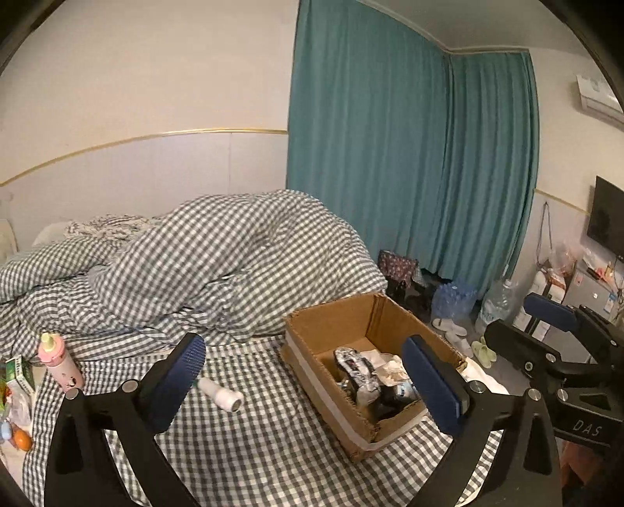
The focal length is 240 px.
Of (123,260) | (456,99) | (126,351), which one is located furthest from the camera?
(456,99)

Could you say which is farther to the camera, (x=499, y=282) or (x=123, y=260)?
(x=499, y=282)

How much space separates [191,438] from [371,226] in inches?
71.61

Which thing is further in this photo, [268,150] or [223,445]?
[268,150]

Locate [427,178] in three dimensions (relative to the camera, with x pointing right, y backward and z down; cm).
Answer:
(110.6, -182.9, -79.0)

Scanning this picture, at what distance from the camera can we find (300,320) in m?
0.46

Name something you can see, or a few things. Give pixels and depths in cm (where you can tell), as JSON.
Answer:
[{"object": "small white bottle", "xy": [220, 394], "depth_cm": 38.6}, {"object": "pink bottle", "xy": [58, 360]}, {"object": "checked bedsheet", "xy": [254, 448], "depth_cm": 32.1}]

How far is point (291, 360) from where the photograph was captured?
0.44 meters

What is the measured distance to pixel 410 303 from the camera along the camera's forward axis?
1725mm

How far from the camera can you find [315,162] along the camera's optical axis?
141.6 cm

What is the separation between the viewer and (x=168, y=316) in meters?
0.51

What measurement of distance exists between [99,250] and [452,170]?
2487mm

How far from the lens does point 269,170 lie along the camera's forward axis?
4.183 ft

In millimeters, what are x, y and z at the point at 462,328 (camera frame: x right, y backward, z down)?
(1182, -1452, 455)

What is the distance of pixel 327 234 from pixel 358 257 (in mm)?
114

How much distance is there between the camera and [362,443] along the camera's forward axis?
0.847ft

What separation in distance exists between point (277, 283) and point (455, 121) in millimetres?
2271

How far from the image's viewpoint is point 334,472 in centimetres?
27.9
